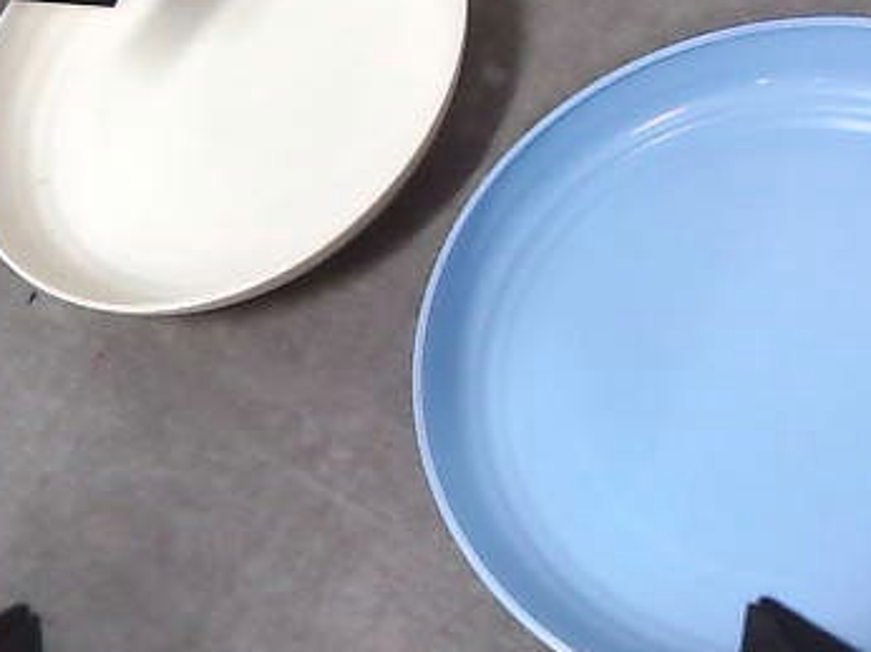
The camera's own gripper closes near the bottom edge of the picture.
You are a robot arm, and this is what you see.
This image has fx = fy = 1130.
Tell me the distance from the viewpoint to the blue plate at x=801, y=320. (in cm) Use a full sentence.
The blue plate at x=801, y=320 lies at roughly 32.0 centimeters from the camera.
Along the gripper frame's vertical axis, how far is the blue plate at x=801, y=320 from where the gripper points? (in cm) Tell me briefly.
Shift 3.2 centimeters down.
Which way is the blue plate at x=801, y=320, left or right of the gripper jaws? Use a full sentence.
In this image, the blue plate at x=801, y=320 sits on the gripper's right.
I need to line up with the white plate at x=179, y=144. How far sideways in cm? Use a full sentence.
The left-right offset of the white plate at x=179, y=144 with respect to the end effector is 8.0 centimeters left.
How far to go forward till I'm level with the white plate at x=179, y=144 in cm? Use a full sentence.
The along-axis distance from the fingertips to the white plate at x=179, y=144 works out to 32.3 centimeters.
